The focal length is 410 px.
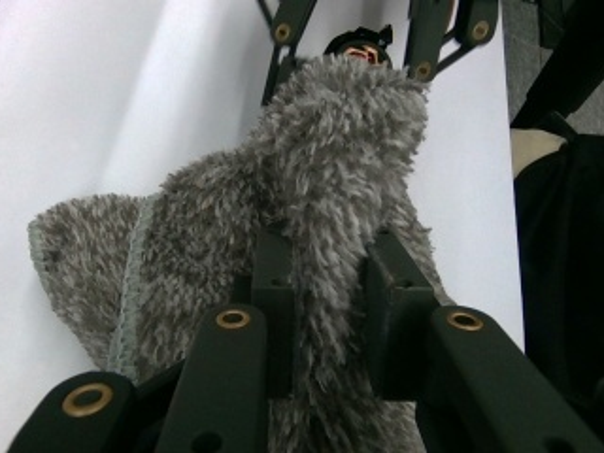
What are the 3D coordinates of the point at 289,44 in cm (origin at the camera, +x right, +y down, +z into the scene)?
(-0.5, -6.9, 15.4)

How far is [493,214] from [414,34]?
0.106 metres

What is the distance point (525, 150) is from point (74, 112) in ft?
1.147

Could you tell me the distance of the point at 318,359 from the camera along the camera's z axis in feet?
0.279

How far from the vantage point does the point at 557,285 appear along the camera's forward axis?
273 mm

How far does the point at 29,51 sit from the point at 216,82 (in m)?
0.099

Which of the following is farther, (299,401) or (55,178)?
(55,178)

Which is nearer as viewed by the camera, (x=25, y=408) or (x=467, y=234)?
(x=25, y=408)

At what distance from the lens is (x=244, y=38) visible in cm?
22.9

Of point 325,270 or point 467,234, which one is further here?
point 467,234

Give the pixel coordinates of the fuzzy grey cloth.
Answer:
(302, 216)

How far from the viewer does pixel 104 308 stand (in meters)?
0.144

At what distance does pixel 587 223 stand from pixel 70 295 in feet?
1.026

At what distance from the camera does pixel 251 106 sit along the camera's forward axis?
0.215 metres

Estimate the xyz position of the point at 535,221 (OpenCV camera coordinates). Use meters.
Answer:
(0.176, -0.004, 0.314)

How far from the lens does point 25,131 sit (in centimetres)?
19.5

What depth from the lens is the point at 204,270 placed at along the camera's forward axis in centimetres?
9.9

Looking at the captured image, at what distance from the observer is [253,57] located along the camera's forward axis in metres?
0.226
